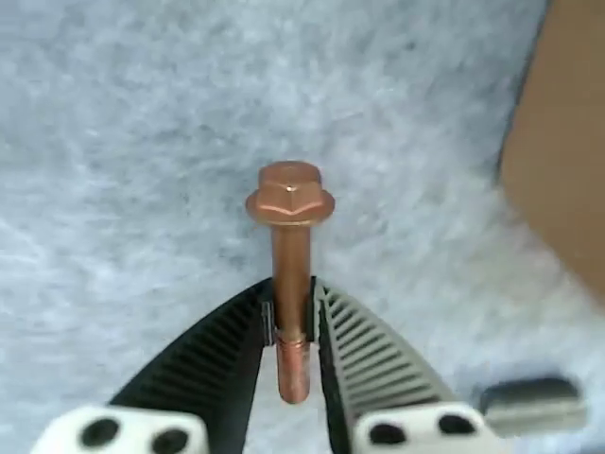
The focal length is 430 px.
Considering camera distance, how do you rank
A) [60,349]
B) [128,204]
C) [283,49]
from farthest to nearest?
[60,349] → [128,204] → [283,49]

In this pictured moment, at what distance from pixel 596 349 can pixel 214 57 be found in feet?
0.52

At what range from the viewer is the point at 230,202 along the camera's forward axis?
0.388ft

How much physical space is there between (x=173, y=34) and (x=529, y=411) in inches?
6.24

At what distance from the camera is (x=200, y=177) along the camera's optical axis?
0.11 m

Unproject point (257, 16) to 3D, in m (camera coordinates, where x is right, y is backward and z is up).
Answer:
(-0.010, -0.094, 0.046)

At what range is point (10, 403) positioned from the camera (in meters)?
0.16

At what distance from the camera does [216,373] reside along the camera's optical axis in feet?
0.30

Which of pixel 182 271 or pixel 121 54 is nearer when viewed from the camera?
pixel 121 54

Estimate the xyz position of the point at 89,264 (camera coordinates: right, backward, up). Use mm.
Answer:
(-64, -129, -12)

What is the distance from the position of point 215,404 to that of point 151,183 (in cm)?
6.1

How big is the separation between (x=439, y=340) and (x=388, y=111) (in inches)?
3.30

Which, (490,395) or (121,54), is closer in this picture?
(121,54)

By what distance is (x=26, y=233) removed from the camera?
123 mm

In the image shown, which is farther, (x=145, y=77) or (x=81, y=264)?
(x=81, y=264)

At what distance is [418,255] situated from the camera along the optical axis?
0.424ft

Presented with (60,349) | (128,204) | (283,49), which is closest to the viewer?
(283,49)

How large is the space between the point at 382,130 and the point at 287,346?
6.6 centimetres

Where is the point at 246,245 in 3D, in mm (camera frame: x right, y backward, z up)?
(-17, -126, -6)

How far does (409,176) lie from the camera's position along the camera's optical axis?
0.378 ft

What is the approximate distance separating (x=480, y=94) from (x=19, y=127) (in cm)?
11.4

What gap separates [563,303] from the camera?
0.14m

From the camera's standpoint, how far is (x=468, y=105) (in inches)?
4.14
